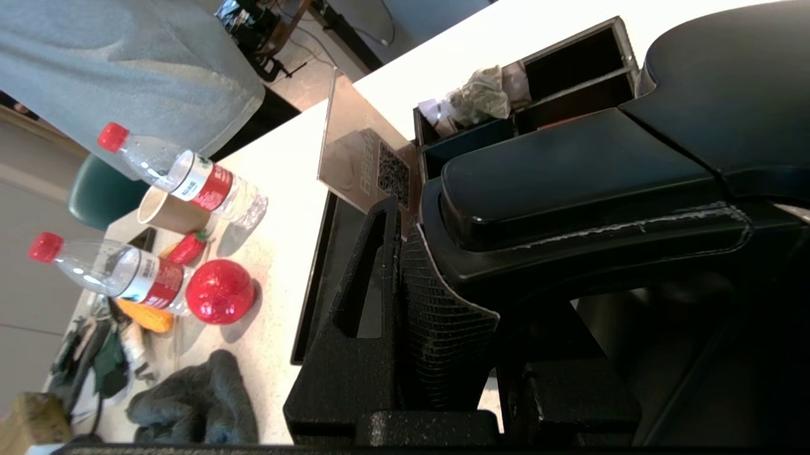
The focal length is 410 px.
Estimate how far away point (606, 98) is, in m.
0.292
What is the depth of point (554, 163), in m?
0.077
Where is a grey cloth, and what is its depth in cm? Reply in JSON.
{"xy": [136, 64], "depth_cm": 78.8}
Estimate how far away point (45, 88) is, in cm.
74.5
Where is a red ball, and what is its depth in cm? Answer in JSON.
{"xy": [220, 292], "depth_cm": 47.9}
